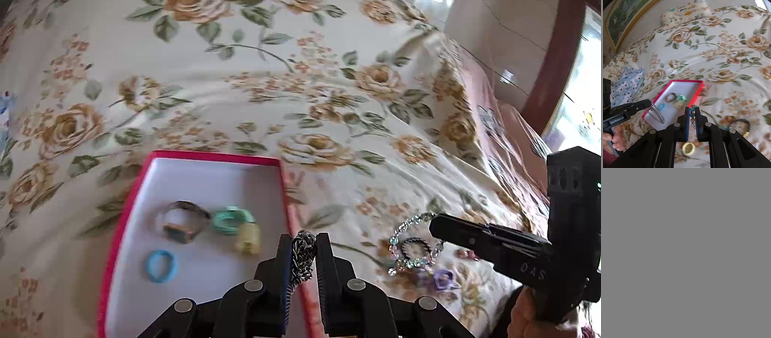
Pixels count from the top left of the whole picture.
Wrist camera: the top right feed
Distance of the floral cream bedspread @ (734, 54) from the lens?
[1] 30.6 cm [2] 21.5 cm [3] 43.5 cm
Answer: 3
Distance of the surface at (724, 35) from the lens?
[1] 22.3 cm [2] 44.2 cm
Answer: 2
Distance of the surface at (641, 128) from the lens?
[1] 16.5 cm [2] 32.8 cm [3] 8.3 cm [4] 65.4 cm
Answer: 2
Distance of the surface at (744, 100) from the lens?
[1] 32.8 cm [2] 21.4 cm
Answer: 2
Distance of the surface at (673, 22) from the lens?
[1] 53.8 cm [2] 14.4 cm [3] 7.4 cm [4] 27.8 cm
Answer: 1
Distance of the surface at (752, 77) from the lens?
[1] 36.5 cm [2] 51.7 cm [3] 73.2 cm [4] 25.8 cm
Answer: 4
